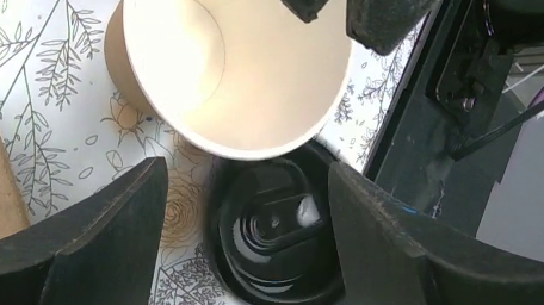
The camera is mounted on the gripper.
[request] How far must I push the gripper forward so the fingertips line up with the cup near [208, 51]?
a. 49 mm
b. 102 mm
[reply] b.
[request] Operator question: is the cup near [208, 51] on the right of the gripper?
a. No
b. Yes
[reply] a.
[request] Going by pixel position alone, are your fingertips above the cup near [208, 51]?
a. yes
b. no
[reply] b.
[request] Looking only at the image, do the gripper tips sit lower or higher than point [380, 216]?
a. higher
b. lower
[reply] a.
